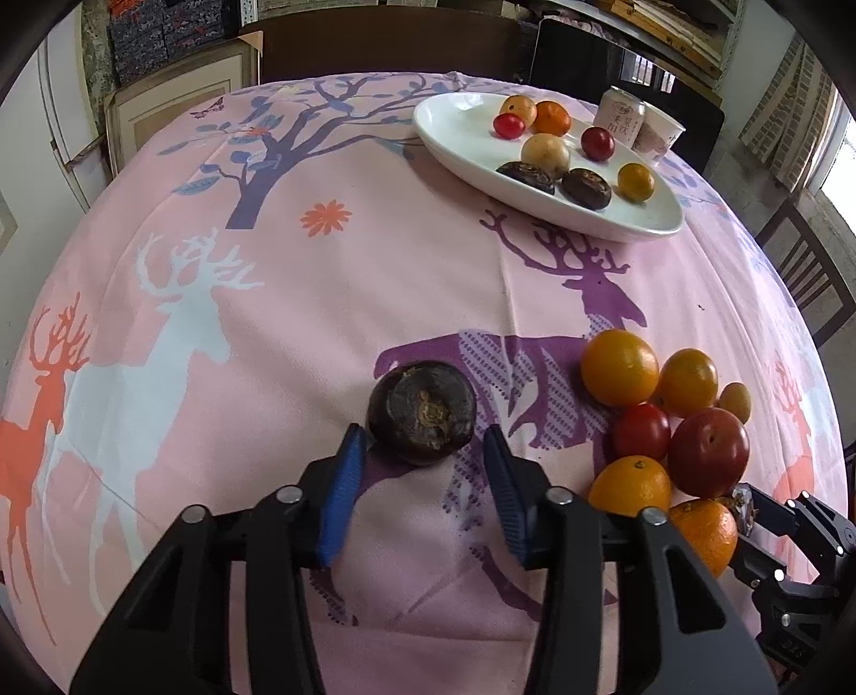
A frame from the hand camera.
> Which is closer: the dark brown fruit, the white oval plate?
a. the dark brown fruit b. the white oval plate
a
> Find the true width of the dark brown fruit.
a. 8.9 cm b. 6.0 cm c. 4.0 cm
c
